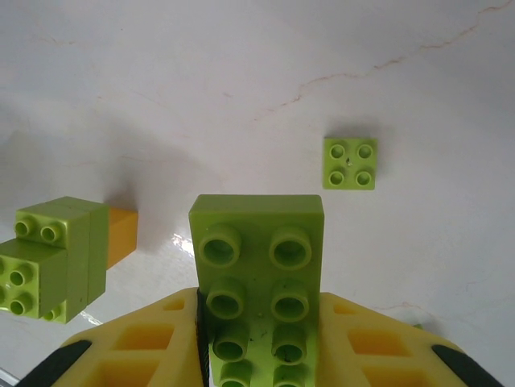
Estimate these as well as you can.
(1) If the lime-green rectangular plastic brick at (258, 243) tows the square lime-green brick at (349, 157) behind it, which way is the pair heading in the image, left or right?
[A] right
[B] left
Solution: B
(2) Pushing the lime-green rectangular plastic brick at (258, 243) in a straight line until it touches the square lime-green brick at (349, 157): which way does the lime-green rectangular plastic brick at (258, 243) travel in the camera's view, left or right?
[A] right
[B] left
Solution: A
